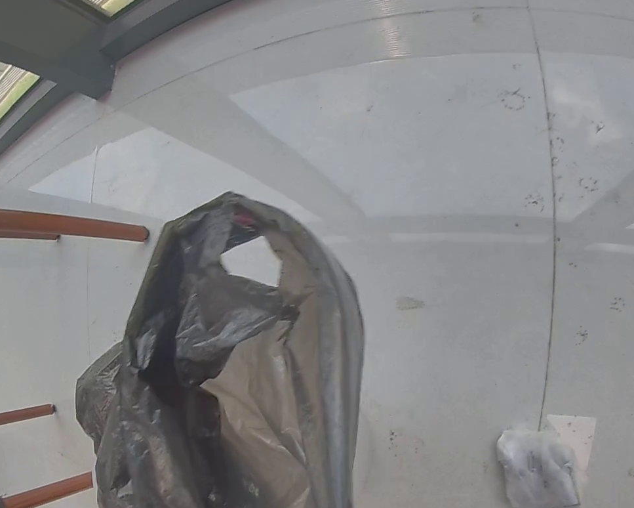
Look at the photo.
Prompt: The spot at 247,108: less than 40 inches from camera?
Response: Yes.

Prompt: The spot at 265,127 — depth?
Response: 19.8 inches.

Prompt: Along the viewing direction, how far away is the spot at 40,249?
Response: 29.2 inches.

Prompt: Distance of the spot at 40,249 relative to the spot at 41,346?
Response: 9.5 inches.

